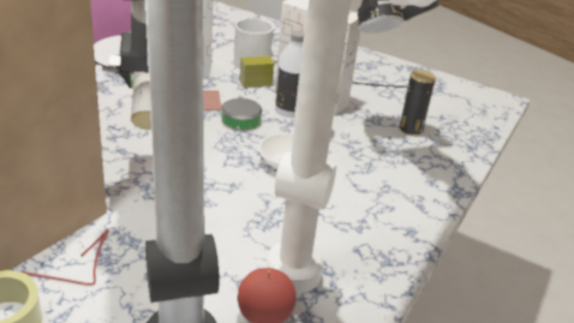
| the can at pixel (417,102) to the point at (522,142) dist | 150 cm. |
| the bottle at pixel (290,76) camera depth | 130 cm. |
| direct distance the point at (90,157)–the bottle at pixel (290,76) | 48 cm. |
| deeper of the point at (29,33) and the can at pixel (417,102) | The can at pixel (417,102). |
| the point at (96,305) camera depth | 89 cm. |
| the point at (105,33)-the point at (522,142) closer to camera | The point at (105,33). |
